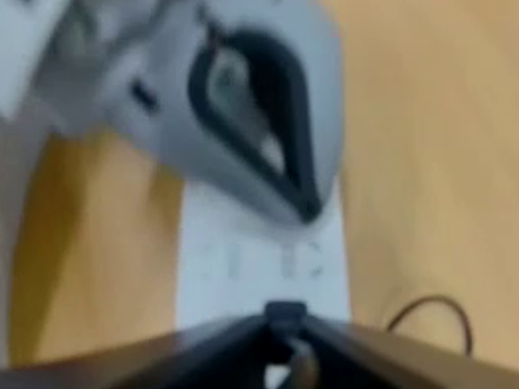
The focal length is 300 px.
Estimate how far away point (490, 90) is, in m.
0.23
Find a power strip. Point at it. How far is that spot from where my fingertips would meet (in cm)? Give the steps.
Where the fingertips would meet: pixel (264, 312), depth ≈ 10.7 cm
Power strip: pixel (266, 266), depth ≈ 15.5 cm
Forward = object depth - fingertip depth = 15.5 - 10.7 = 4.8 cm
Right of the fingertips ≈ -0.2 cm
Down from the fingertips ≈ -0.3 cm
Distance = √(forward² + right² + down²) = √(4.8² + (-0.2)² + (-0.3)²) = 4.8 cm
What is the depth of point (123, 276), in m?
0.17
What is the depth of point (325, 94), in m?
0.13
